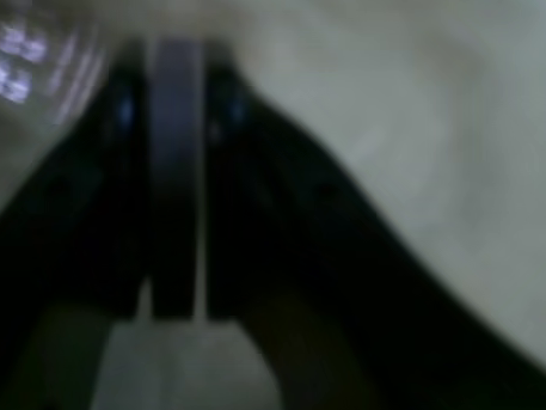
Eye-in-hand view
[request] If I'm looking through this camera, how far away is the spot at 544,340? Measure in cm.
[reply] 20.1 centimetres
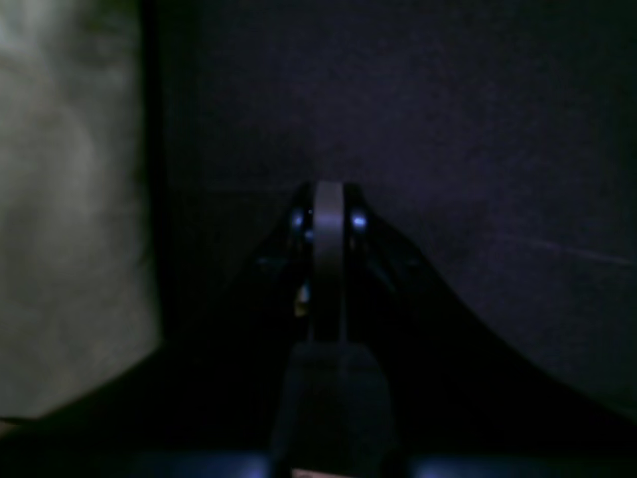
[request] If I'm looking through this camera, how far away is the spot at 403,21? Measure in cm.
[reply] 12.7 centimetres
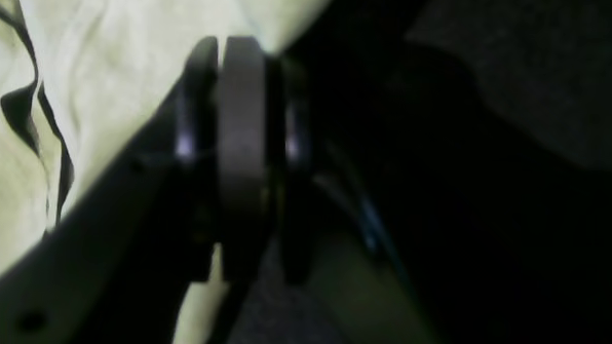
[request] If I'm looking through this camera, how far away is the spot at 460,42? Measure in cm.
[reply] 9.6 centimetres
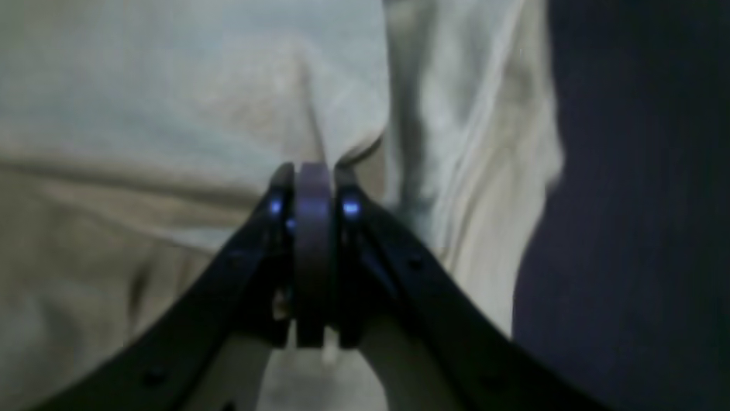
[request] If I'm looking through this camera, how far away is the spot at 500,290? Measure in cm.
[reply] 17.6 centimetres
